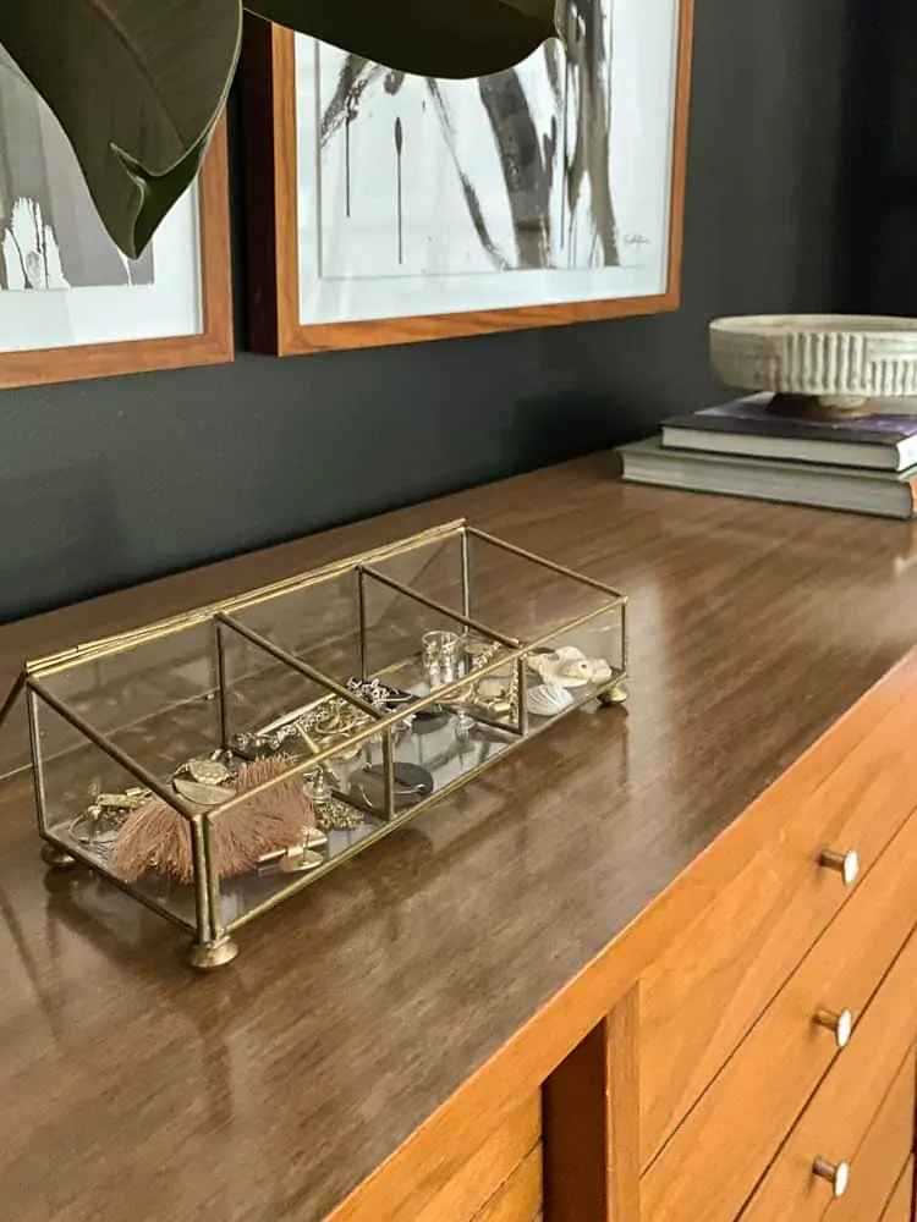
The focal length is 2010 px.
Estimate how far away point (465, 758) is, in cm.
84.5
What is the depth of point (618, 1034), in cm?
76.1
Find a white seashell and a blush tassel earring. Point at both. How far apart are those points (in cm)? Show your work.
White seashell: at (570, 669), depth ≈ 90.7 cm
Blush tassel earring: at (228, 831), depth ≈ 75.0 cm
Difference across the image ≈ 14.8 cm
Depth difference = 90.7 - 75.0 = 15.7 cm
Total distance = sqrt(difference across the image^2 + depth difference^2) = sqrt(14.8^2 + 15.7^2) = 21.6 cm
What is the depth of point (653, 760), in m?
0.86
